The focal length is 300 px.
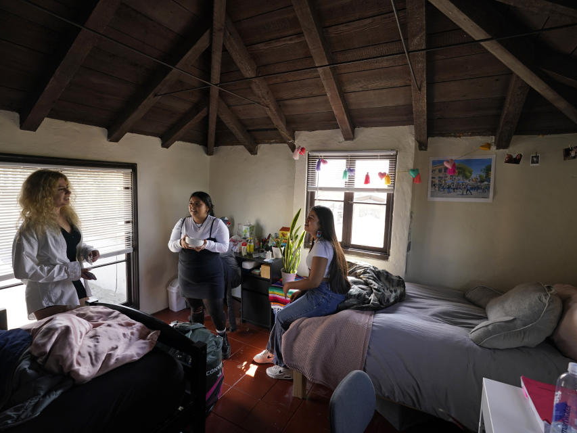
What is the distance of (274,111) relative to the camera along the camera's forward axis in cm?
323

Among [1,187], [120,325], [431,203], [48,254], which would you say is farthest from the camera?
[431,203]

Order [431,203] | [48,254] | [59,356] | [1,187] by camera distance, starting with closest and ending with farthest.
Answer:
[59,356], [48,254], [1,187], [431,203]

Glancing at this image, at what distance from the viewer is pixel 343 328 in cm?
229

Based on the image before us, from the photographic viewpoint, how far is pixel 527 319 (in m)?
1.92

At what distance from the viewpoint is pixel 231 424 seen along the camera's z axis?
220 centimetres

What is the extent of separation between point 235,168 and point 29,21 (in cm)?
258

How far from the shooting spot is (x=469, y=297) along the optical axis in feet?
9.19

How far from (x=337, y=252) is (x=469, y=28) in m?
1.71

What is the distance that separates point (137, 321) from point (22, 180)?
183cm

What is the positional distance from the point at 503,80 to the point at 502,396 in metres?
2.22

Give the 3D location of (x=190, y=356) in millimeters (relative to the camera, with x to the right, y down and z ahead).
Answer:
(-611, 874, 1887)

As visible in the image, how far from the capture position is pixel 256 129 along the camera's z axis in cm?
389

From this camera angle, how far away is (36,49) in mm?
2169

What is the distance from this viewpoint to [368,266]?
3057 mm

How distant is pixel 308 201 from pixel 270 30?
1.86 metres

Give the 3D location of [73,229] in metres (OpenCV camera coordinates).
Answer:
(-1.66, 0.10, 2.33)

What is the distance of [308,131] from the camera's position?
3603 millimetres

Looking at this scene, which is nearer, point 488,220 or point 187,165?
point 488,220

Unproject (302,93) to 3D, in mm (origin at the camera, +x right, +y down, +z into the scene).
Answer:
(142, -1239, 3050)

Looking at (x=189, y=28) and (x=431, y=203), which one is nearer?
(x=189, y=28)

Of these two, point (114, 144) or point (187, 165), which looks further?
point (187, 165)

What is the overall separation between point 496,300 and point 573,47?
1771 millimetres
